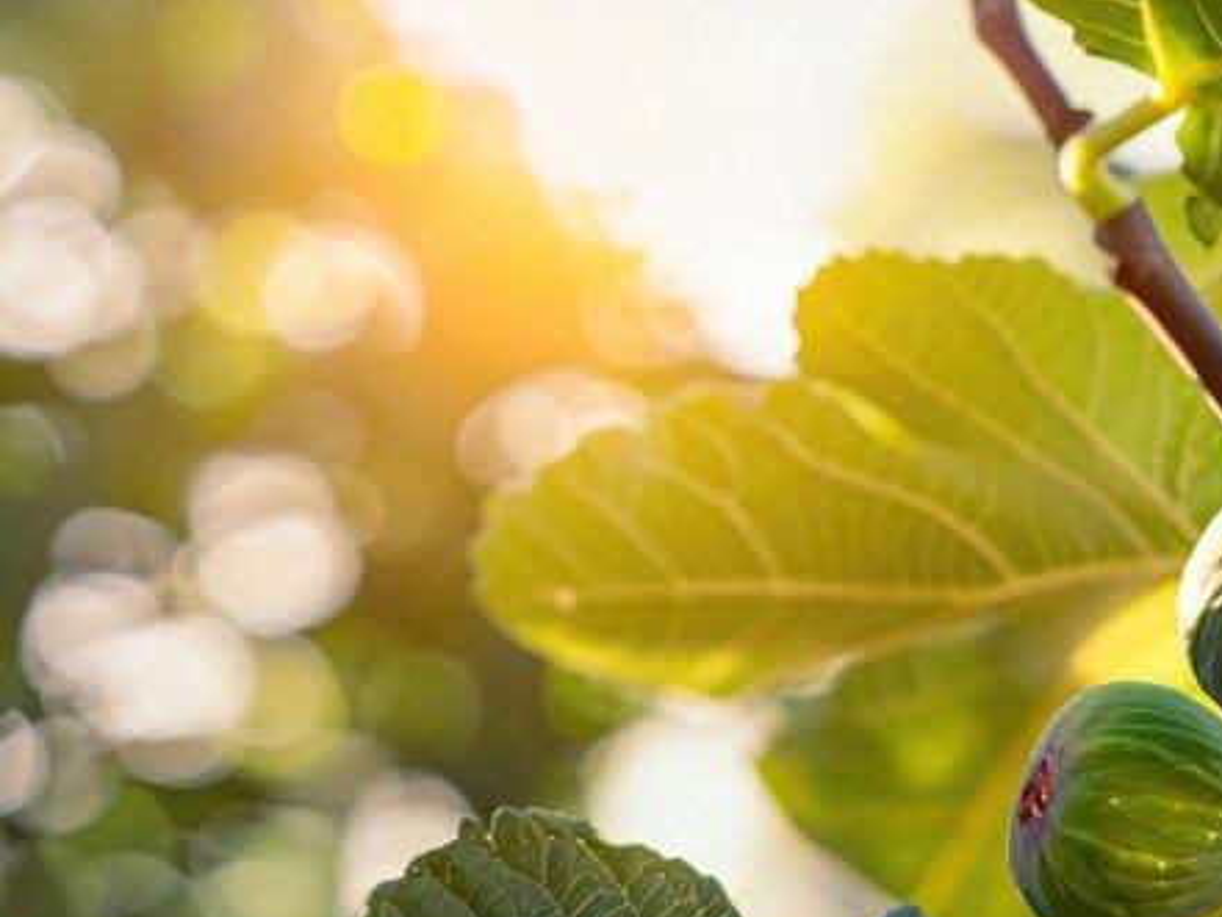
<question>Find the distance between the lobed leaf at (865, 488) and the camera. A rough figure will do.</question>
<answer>548 millimetres</answer>
